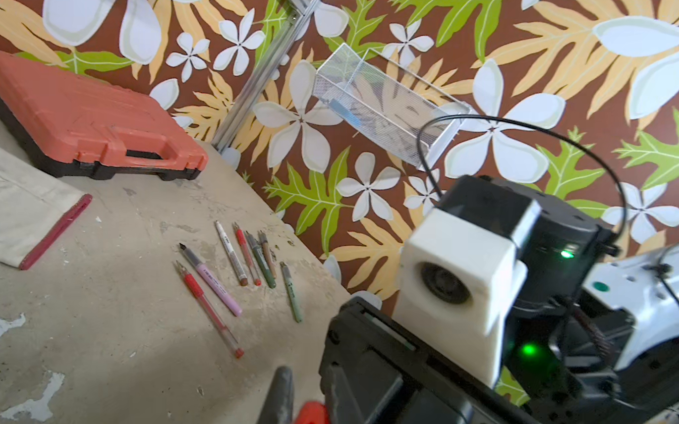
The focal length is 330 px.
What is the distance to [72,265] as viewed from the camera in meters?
0.305

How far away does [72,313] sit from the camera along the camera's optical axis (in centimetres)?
27.3

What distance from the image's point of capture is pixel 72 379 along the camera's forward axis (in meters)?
0.240

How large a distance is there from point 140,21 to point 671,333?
0.740m

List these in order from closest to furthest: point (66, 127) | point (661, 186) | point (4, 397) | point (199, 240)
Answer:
point (4, 397)
point (66, 127)
point (199, 240)
point (661, 186)

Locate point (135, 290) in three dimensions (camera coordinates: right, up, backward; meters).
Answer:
(-0.219, -0.078, -0.337)

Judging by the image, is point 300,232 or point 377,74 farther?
point 300,232

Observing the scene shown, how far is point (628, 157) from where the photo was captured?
0.610 m

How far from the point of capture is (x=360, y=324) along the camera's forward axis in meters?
0.173

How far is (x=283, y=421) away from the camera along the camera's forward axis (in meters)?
0.074

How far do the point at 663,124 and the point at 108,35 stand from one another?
35.81 inches

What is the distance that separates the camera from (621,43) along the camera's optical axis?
0.605m

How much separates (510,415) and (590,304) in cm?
18.1

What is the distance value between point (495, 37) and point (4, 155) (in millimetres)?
783

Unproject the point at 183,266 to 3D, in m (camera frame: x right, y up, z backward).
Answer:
(-0.200, -0.065, -0.408)

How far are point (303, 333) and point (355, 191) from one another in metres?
0.361

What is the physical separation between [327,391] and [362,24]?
31.58 inches

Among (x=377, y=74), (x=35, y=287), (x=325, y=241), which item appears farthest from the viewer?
(x=325, y=241)

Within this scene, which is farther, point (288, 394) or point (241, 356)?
point (241, 356)

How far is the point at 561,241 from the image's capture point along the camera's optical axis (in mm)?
193

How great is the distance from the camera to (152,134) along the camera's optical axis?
1.622ft

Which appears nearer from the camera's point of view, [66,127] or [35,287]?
[35,287]

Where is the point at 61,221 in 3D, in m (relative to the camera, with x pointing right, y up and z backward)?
(-0.292, -0.009, -0.321)
